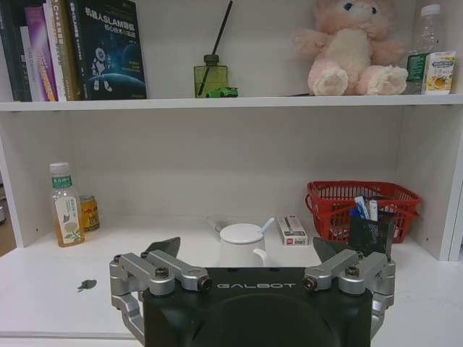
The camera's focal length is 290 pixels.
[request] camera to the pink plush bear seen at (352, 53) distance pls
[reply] about 0.63 meters
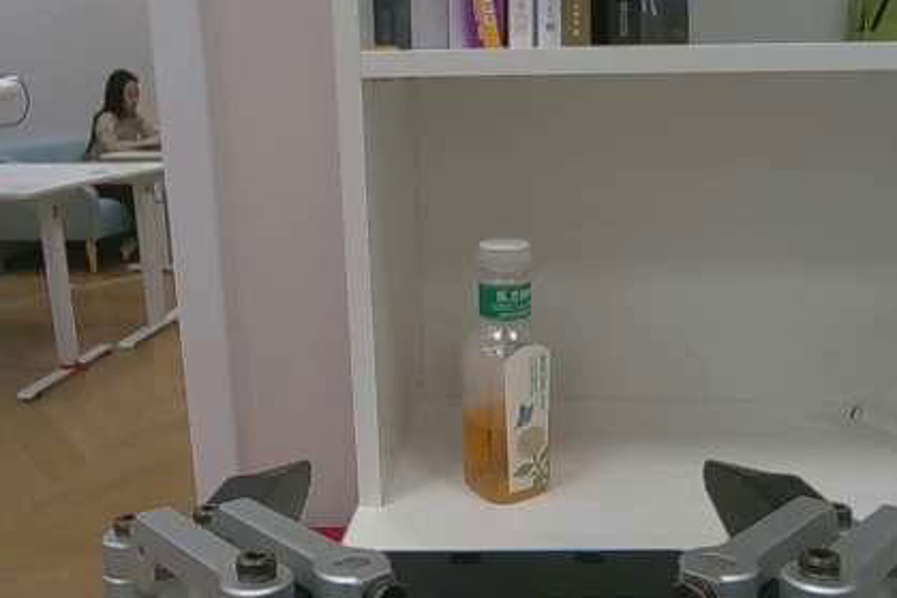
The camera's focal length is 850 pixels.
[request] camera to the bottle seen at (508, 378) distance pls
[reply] about 0.64 meters
